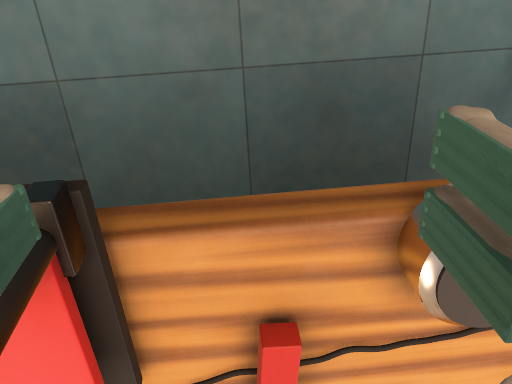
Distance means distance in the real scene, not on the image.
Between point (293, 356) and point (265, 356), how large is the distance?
0.03 m

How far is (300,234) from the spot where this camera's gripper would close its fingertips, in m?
0.23

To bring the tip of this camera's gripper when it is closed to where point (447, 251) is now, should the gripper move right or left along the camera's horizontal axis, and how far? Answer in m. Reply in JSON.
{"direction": "right", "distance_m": 0.063}

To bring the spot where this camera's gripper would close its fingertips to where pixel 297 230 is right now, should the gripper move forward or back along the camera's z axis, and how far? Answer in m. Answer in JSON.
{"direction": "forward", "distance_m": 0.221}

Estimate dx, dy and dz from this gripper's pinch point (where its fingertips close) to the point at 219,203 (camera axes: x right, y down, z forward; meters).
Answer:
(-0.026, 0.010, 0.250)

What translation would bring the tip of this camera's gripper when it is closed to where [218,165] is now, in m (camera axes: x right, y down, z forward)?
(-0.097, -0.073, 1.034)

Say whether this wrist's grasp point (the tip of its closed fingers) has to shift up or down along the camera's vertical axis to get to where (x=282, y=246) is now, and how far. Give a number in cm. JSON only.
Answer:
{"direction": "down", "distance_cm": 4.6}

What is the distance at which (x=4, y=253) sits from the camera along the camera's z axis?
109 mm

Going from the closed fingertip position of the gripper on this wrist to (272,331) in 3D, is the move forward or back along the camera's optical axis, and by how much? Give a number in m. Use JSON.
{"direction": "forward", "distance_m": 0.247}

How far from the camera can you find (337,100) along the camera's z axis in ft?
3.62

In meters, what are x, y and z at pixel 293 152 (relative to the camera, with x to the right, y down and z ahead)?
(0.103, -0.109, 1.164)

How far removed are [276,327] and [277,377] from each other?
4.7 centimetres

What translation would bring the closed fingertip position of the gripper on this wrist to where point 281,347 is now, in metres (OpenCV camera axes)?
(0.028, 0.134, 0.234)

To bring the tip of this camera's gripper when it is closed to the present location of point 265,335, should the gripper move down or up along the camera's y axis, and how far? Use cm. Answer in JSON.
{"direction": "down", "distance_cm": 12.6}

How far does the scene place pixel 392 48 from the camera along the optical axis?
1048 millimetres

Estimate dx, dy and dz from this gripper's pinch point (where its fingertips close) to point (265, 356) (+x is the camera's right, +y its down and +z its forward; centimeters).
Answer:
(1.5, 14.3, 23.7)

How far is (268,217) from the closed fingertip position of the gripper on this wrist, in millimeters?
228

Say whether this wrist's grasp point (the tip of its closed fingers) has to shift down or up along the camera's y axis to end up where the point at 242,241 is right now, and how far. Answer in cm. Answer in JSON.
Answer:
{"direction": "down", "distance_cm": 4.1}

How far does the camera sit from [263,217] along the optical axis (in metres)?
0.36
